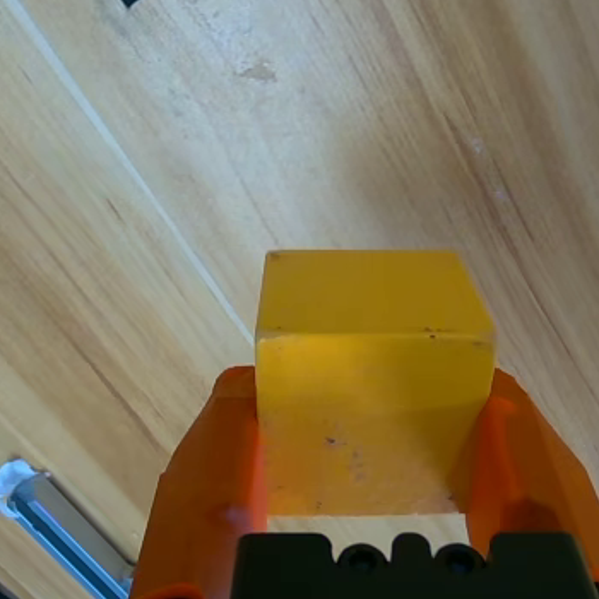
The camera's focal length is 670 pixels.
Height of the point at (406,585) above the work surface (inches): 6.4
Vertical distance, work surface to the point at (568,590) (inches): 6.4
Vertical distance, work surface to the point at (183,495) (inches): 5.4
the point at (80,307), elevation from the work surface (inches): 0.0
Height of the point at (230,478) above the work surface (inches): 5.2
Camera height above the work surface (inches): 8.5
